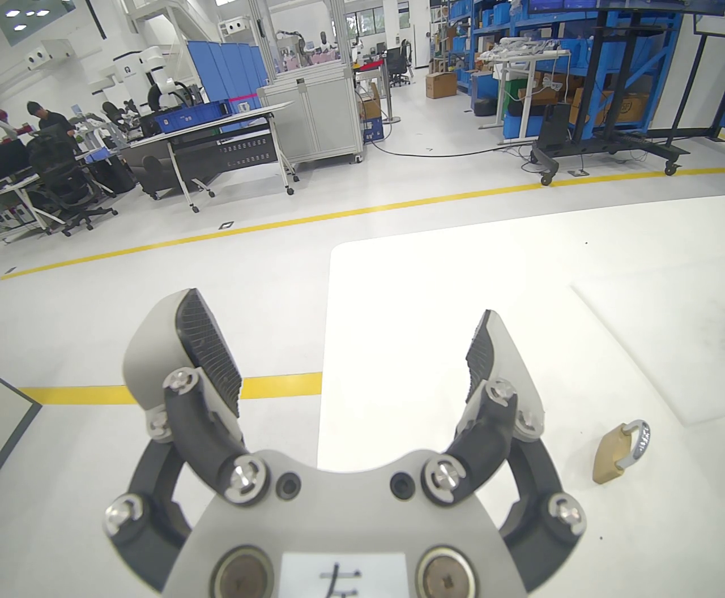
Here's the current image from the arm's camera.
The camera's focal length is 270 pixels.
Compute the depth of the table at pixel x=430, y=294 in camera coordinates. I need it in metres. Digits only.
0.39
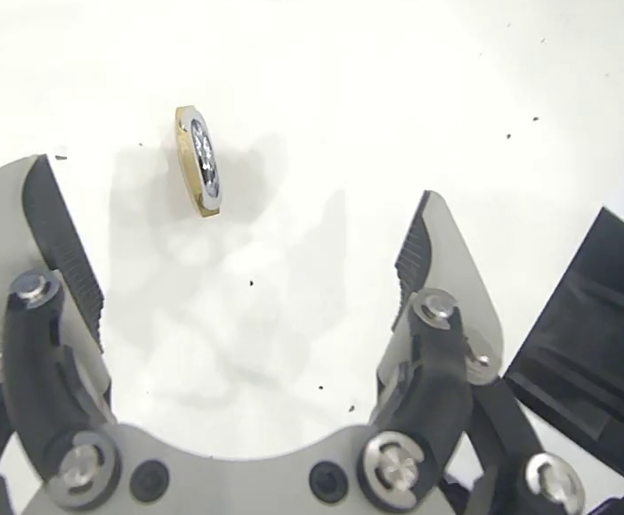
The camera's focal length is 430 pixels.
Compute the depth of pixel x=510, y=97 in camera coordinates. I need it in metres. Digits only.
0.24
